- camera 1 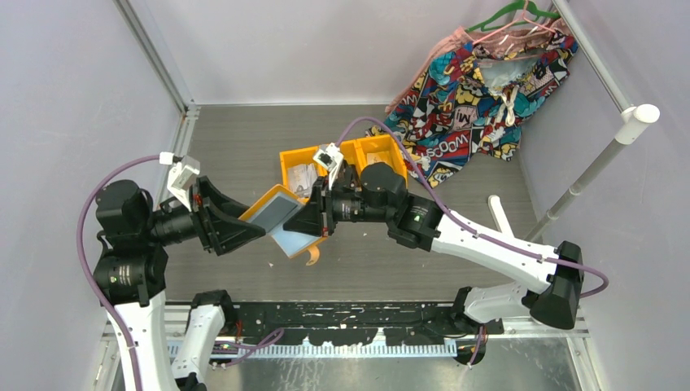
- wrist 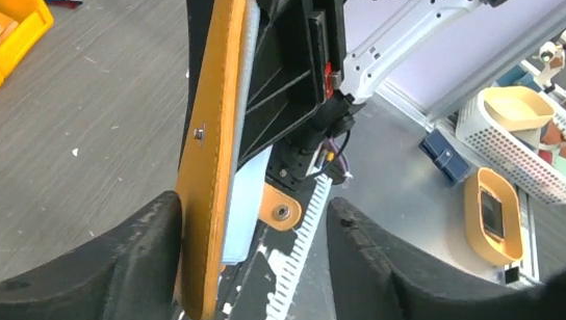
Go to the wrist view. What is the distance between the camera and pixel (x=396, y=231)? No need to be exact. 0.75 m.
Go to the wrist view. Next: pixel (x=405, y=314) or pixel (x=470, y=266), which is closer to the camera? Pixel (x=405, y=314).
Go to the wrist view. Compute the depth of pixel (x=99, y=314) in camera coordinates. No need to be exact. 0.07 m.
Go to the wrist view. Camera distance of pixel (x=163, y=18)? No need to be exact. 0.73 m.
